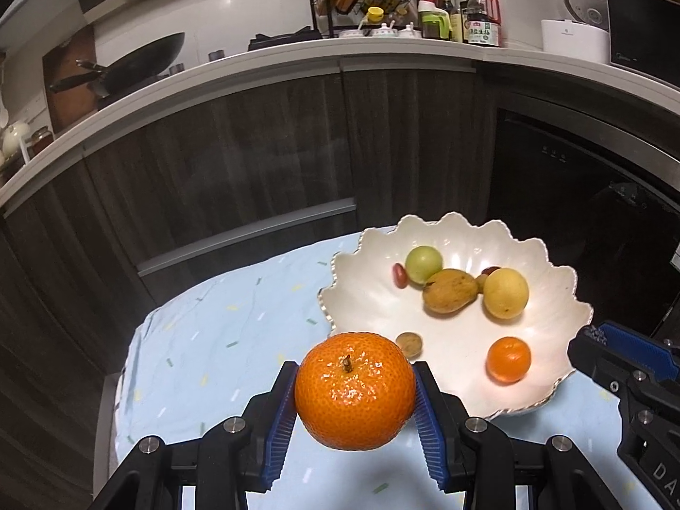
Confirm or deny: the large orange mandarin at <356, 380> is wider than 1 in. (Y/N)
Y
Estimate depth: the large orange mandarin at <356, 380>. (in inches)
3.7
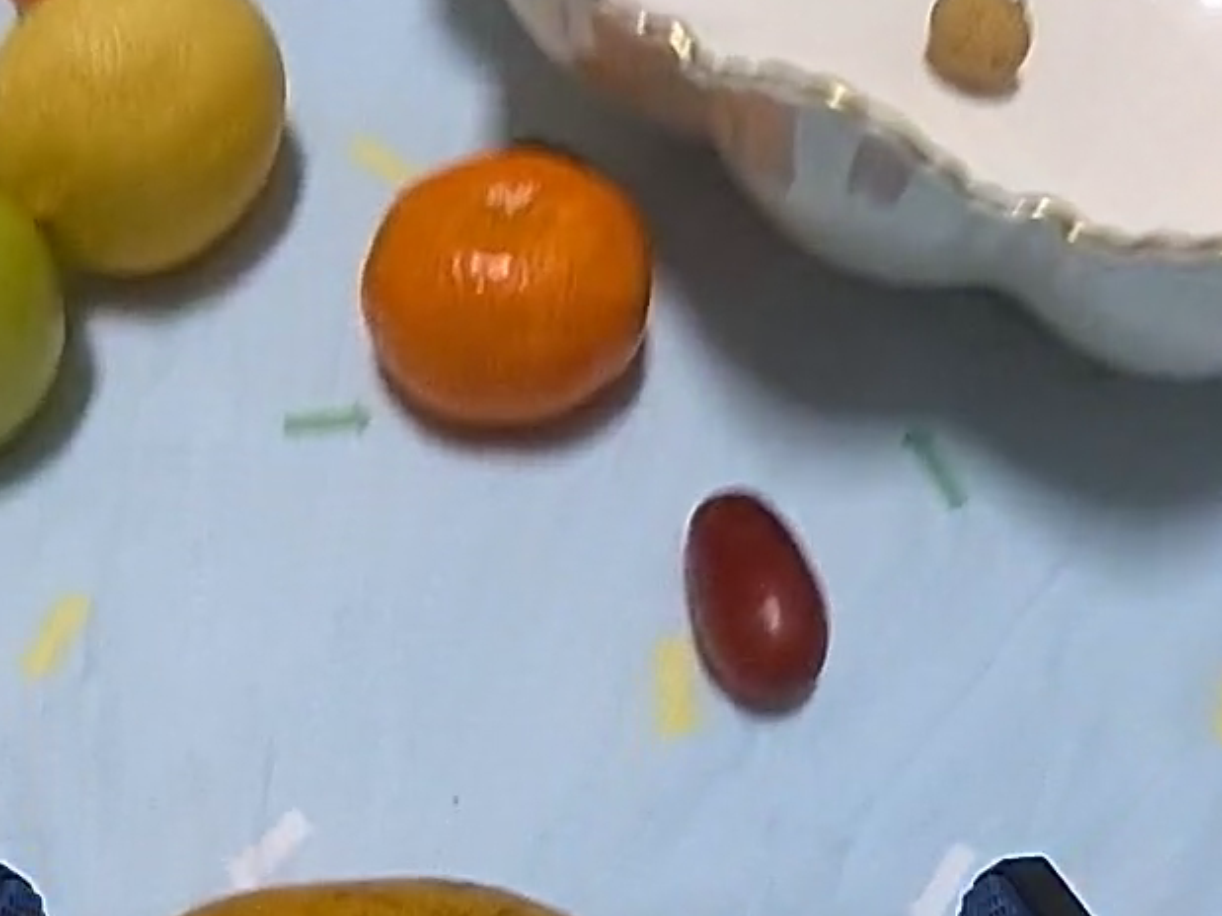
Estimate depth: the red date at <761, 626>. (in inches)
6.7
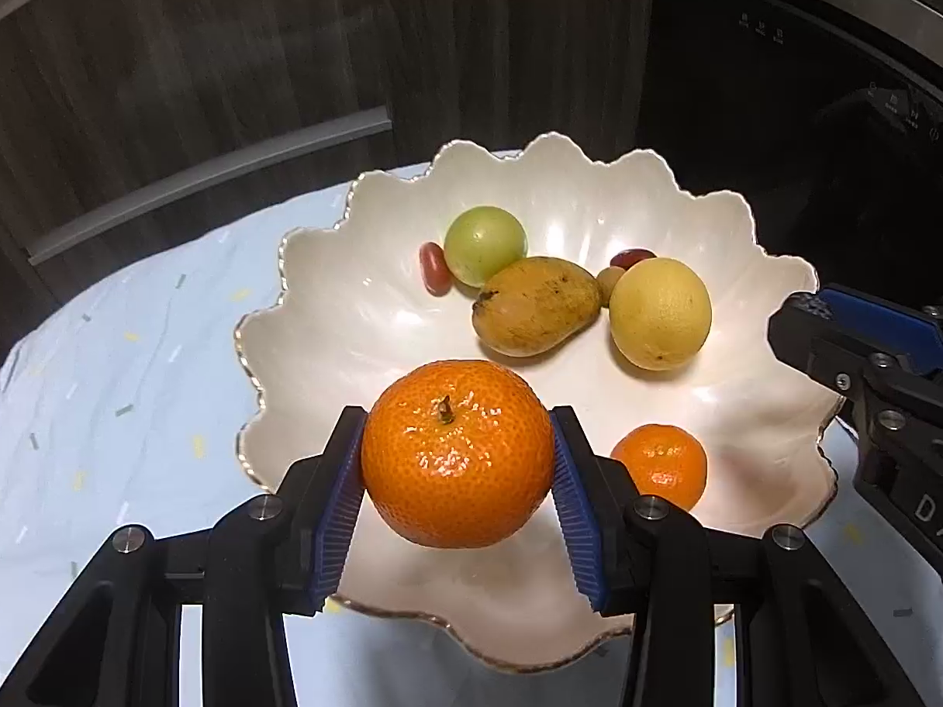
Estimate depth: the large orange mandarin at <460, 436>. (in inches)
3.7
